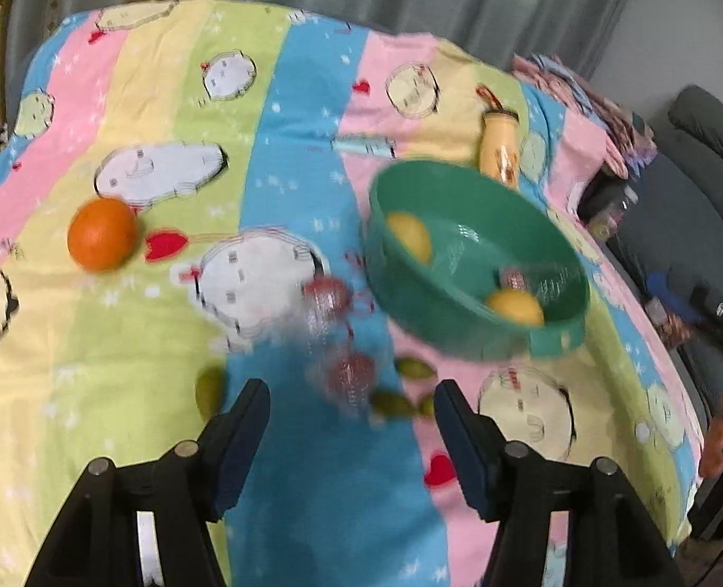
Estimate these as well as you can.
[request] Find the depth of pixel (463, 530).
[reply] Around 149 millimeters.
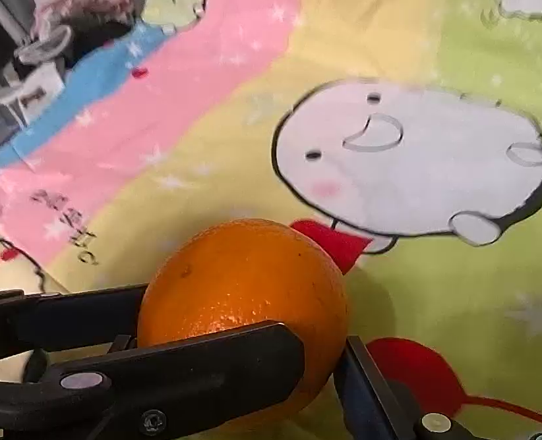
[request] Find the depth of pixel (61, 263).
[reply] Around 199 millimeters.
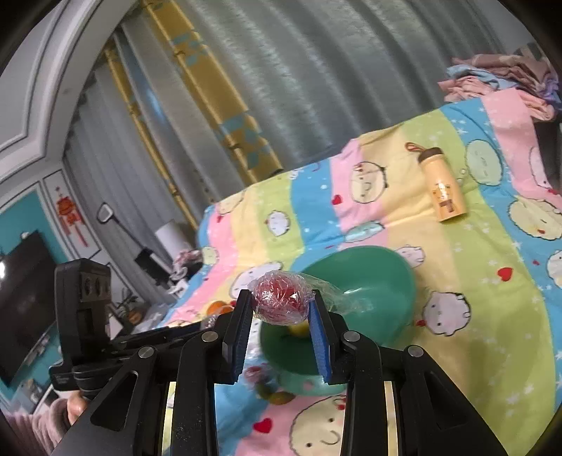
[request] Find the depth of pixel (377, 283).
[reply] Around 298 millimeters.
